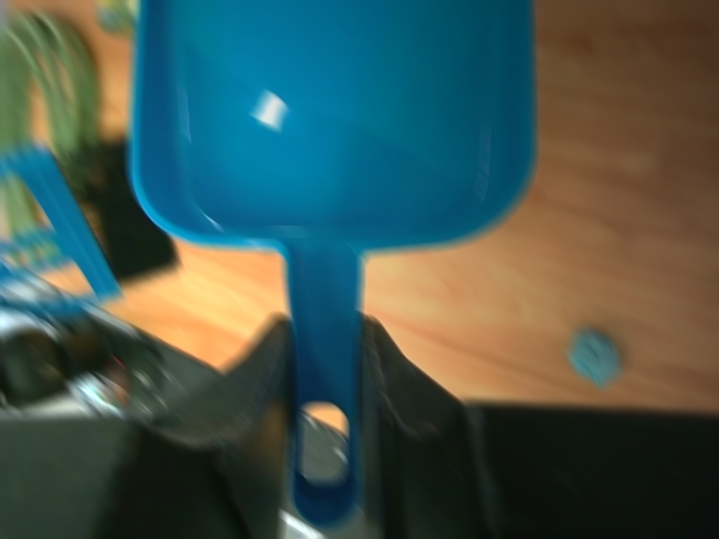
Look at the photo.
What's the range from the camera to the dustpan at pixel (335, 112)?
0.150 m.

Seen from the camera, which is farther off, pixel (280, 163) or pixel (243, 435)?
Pixel (280, 163).

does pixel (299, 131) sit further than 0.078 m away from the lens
Yep.

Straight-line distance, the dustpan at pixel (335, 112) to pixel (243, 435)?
0.111 m.

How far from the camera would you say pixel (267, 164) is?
0.149 m.

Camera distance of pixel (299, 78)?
0.150 m.

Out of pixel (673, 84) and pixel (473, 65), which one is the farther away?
Pixel (673, 84).

